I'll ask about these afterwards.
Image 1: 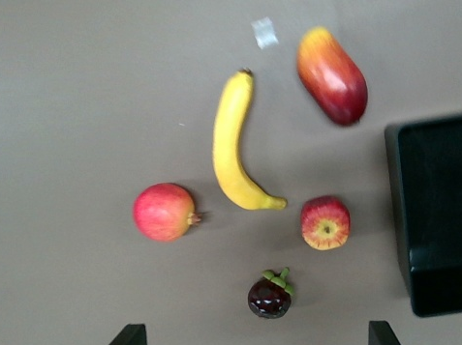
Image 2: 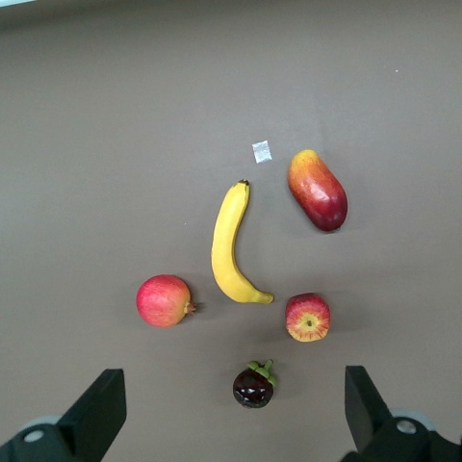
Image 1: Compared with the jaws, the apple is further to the right in the image.
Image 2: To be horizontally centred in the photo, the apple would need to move left.
